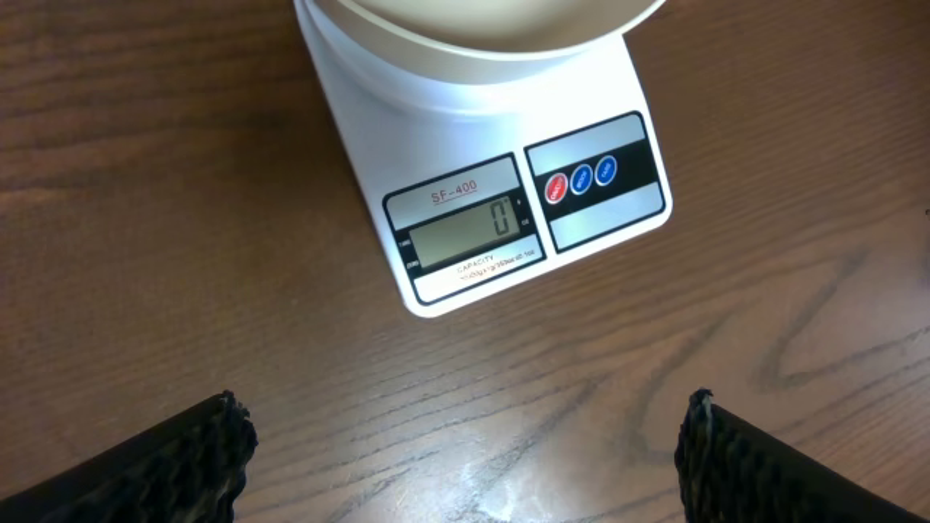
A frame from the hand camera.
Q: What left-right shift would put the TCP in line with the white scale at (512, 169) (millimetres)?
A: right by 21 millimetres
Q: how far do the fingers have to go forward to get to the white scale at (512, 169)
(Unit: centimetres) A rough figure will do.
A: 15 centimetres
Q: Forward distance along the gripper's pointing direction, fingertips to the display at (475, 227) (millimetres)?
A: 139 millimetres
